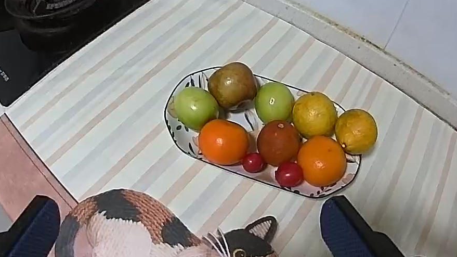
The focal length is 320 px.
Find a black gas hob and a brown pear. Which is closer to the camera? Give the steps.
Black gas hob: at (11, 50), depth ≈ 56.2 cm
Brown pear: at (231, 82), depth ≈ 41.2 cm
Comparison: 41.2 < 56.2
Closer: brown pear
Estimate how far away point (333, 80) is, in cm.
49.3
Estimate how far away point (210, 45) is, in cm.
54.5
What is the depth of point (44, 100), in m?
0.49
